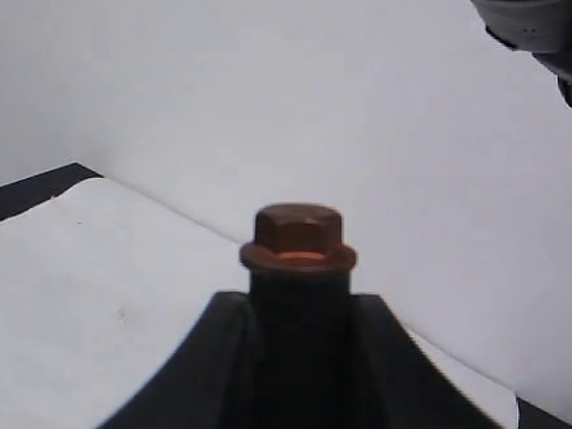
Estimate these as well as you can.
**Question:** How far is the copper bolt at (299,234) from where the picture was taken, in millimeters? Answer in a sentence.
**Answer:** The z-distance from the camera to the copper bolt at (299,234) is 105 mm.

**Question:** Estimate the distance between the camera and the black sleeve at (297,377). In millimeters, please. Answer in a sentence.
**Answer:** From the viewpoint of this photo, the black sleeve at (297,377) is 105 mm away.

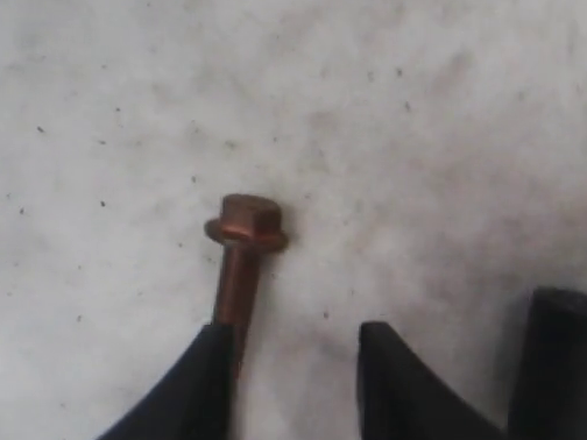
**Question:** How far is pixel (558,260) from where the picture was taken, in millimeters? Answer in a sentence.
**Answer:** The z-distance from the camera to pixel (558,260) is 133 mm.

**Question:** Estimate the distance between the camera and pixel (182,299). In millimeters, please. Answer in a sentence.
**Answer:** From the viewpoint of this photo, pixel (182,299) is 150 mm away.

